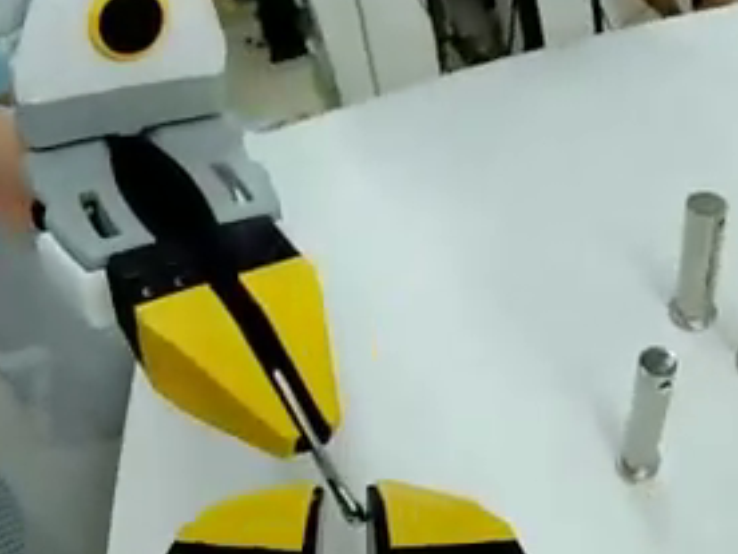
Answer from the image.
Determine whether pixel (x=20, y=386) is positioned farther from the camera than pixel (x=332, y=145).
Nope.

Depth ordering question: pixel (x=544, y=504) in front of pixel (x=247, y=212) relative to the camera?
Nope.

what is the distance from camera to pixel (x=485, y=103) minus the distance to pixel (x=407, y=244)
About 5.3 inches further away.

